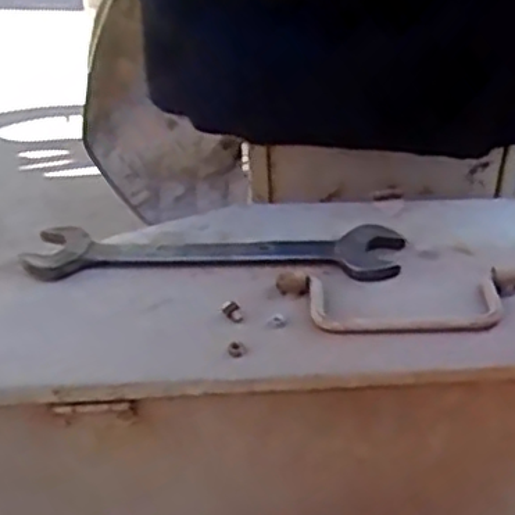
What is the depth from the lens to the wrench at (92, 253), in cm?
45.1
